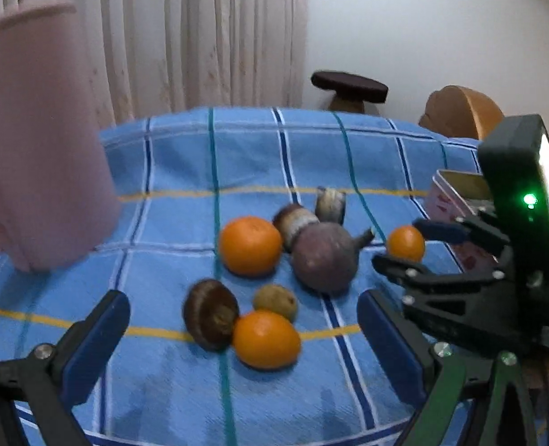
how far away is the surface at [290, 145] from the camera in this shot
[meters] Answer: 0.300 m
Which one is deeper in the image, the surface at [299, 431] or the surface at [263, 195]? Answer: the surface at [263, 195]
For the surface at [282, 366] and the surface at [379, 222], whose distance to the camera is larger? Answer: the surface at [379, 222]
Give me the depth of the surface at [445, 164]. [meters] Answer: 0.326 m
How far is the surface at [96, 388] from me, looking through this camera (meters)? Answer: 0.118 m
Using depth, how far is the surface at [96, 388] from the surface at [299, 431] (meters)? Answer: 0.123 m
